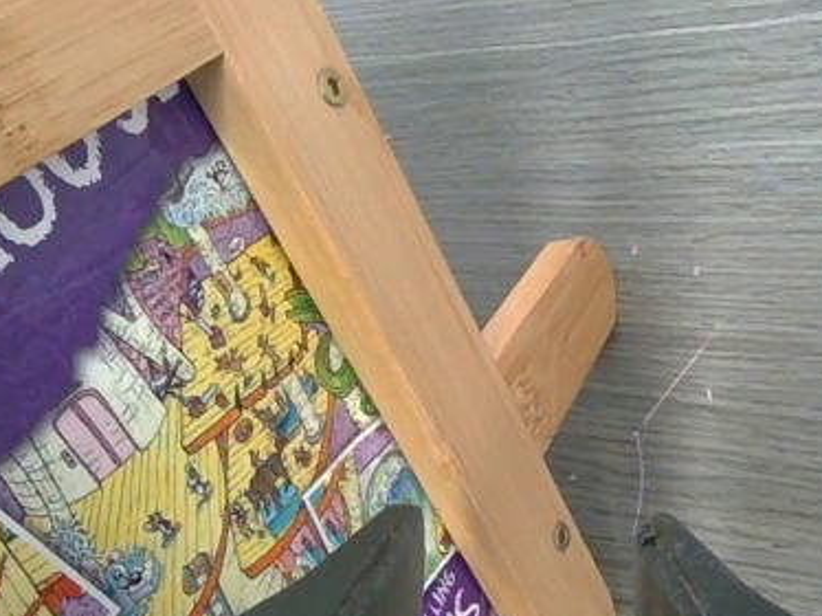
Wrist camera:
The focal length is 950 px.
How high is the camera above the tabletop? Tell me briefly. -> The camera is at 0.244 meters.
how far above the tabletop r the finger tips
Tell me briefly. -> The tips are 0.116 meters up.
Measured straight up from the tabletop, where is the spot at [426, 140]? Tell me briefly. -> It's 0.000 meters up.
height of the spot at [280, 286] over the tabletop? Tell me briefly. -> It's 0.118 meters up.
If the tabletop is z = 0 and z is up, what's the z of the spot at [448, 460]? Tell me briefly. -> Its height is 0.080 meters.
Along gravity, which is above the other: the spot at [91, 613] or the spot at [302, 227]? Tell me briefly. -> It's the spot at [91, 613].
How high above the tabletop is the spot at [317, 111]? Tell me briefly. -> Its height is 0.123 meters.
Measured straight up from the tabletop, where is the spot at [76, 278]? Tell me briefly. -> Its height is 0.161 meters.
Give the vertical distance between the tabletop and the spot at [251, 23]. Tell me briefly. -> It's 0.139 meters up.
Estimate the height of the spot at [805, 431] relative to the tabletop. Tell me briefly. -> Its height is 0.000 meters.
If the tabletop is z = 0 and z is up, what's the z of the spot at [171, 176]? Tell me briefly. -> Its height is 0.145 meters.
